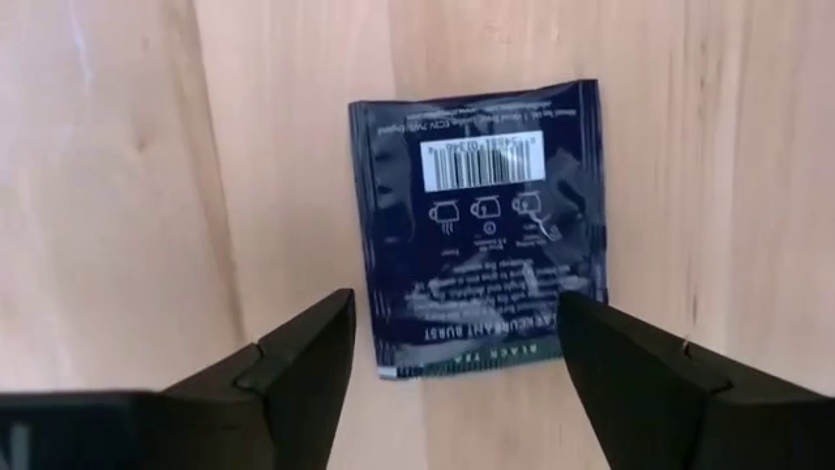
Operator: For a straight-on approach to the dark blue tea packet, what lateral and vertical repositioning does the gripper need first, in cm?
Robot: Move 0.4 cm to the right and 2.1 cm up to align with the dark blue tea packet.
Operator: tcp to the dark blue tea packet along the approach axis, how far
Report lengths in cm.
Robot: Around 0.7 cm to go.
